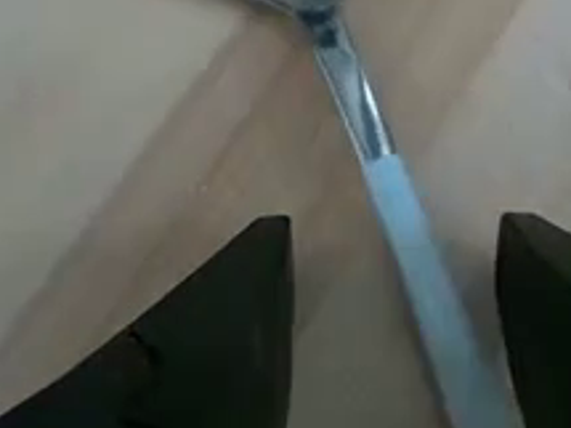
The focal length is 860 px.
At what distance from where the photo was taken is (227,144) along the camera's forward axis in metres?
0.12

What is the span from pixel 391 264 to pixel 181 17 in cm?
4.7

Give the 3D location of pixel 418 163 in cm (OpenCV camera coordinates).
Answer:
(1.8, -0.7, 11.5)

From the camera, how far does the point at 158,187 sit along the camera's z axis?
0.12 m

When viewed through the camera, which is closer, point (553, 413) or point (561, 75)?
point (553, 413)

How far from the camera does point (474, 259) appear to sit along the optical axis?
11.0 centimetres

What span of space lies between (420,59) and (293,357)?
4.5cm

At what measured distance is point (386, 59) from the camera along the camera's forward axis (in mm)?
120

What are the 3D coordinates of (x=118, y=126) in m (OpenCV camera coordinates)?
(-0.023, -0.012, 0.118)

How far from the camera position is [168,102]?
119 mm

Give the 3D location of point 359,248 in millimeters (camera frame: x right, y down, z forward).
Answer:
(10, 4, 111)

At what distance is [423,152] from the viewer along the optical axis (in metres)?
0.12

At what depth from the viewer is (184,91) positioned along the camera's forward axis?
0.392 ft

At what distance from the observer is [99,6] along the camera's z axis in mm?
124

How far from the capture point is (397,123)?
117mm

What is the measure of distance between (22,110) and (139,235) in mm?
25

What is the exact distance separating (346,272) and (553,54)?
0.04 meters

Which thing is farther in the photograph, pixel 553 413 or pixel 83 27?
pixel 83 27

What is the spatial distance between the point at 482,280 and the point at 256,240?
3.0 centimetres
